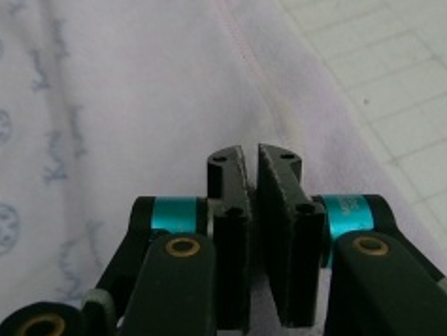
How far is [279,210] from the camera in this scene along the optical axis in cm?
8.9

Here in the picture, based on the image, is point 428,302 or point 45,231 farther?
point 45,231

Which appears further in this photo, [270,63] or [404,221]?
[270,63]

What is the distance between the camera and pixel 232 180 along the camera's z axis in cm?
9.8

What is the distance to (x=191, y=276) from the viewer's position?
0.063 meters

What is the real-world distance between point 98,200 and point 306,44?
121 mm

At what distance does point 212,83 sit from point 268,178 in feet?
0.317

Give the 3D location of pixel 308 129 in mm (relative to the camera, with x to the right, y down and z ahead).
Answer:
(36, -16, 175)

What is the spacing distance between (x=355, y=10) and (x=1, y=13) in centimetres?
19.3

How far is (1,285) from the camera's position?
149mm

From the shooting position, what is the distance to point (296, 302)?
85 mm

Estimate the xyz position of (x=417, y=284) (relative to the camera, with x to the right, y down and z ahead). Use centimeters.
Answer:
(2.9, 1.7, 6.2)

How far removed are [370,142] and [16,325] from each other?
151mm

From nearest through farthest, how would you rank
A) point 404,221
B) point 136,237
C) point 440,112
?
point 136,237 → point 404,221 → point 440,112

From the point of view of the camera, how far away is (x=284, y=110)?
0.179 metres

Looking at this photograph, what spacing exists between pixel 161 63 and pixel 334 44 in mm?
84

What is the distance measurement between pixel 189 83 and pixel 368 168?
0.286 feet

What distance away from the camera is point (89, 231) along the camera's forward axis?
156 mm

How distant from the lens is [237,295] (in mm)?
84

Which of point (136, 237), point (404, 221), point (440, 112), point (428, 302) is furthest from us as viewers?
point (440, 112)

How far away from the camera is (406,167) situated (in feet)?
0.545

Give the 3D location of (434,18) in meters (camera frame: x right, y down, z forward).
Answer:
(0.103, -0.074, 0.204)

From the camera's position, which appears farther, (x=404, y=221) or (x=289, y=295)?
(x=404, y=221)
